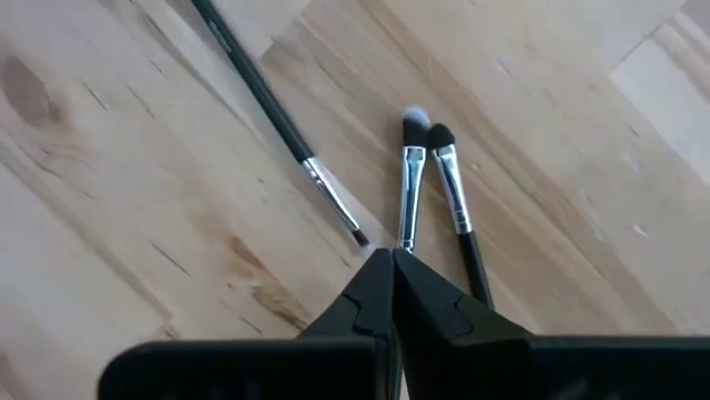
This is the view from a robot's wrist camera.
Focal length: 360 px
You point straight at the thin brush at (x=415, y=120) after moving one centimetre right and four centimetres up.
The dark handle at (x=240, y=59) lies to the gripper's left.
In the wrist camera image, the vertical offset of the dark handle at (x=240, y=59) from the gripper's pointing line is six centimetres up.
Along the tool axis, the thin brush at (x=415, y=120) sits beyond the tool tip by three centimetres.
